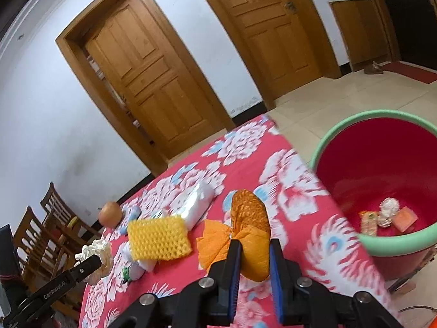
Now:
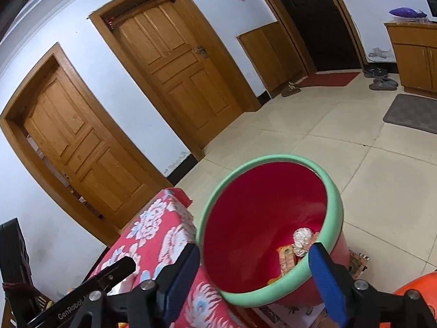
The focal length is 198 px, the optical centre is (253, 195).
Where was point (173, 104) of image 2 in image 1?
[253, 49]
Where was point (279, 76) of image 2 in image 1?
[365, 52]
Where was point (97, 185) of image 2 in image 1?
[156, 111]
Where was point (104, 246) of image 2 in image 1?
[149, 171]
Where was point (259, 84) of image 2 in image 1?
[344, 54]
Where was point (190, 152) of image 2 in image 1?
[261, 99]
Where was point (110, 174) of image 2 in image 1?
[172, 103]
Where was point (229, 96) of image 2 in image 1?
[311, 57]
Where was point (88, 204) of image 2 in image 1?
[142, 129]
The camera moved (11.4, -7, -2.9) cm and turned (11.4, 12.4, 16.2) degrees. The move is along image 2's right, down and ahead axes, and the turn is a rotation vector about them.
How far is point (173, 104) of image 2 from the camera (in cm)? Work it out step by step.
Match in image 1: (253, 49)
Lens distortion: too large to triangulate
Depth by eye ~ 179.9 cm
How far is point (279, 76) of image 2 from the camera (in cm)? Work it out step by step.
Match in image 1: (365, 52)
Lens distortion: too large to triangulate
Depth by eye ~ 213.0 cm
